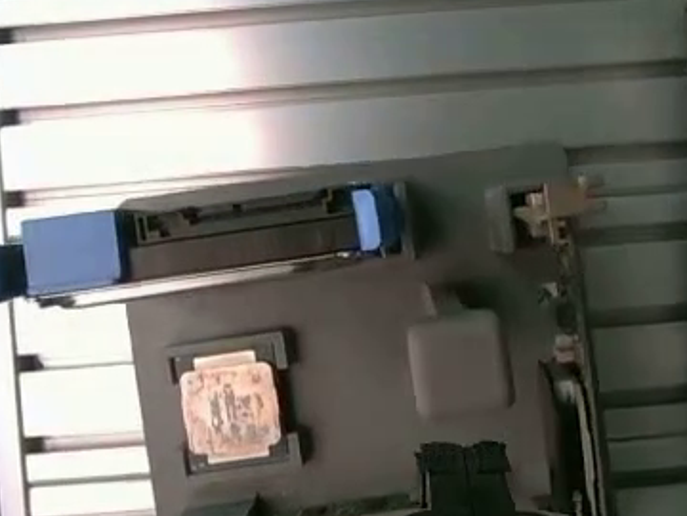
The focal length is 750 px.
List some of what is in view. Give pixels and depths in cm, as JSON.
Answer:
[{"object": "hard drive", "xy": [231, 234], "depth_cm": 21.5}, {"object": "holder", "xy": [374, 325], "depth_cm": 36.1}, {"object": "processor", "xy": [231, 406], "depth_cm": 35.5}]

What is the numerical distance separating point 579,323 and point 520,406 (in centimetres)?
8.7

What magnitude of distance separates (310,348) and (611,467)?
0.521 feet

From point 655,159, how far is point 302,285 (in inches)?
7.18

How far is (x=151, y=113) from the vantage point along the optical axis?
375mm

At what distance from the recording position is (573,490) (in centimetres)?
28.3

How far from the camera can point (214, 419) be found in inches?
14.02

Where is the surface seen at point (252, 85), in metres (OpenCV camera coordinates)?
(-0.043, -0.084, 0.369)

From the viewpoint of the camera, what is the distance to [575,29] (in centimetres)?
35.3

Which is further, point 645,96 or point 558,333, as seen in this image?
point 645,96

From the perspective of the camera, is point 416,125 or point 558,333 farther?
point 416,125

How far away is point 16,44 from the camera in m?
0.381

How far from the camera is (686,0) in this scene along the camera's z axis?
0.346 m

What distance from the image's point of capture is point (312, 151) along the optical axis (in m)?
0.367

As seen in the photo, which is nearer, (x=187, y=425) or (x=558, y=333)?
(x=558, y=333)

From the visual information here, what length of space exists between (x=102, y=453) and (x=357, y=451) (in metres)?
0.126

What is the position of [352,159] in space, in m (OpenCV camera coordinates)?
(0.005, -0.048, 0.365)

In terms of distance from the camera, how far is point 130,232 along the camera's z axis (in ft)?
0.716
